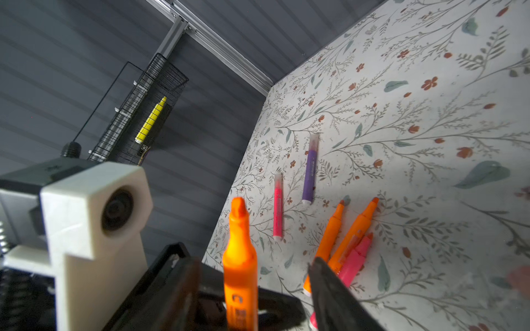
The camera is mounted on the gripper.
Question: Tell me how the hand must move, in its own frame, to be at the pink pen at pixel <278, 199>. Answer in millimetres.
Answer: Right: 40 mm, down: 137 mm and forward: 236 mm.

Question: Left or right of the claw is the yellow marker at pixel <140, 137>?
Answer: Left.

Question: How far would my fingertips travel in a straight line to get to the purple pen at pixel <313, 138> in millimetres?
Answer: 301 mm.

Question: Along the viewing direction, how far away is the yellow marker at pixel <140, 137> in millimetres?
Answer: 429 mm.

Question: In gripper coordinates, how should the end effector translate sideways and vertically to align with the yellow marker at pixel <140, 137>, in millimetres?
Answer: Left: 272 mm and down: 55 mm.

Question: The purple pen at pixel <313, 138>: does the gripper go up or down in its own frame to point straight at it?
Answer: Down.

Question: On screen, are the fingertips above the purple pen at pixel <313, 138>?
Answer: No.

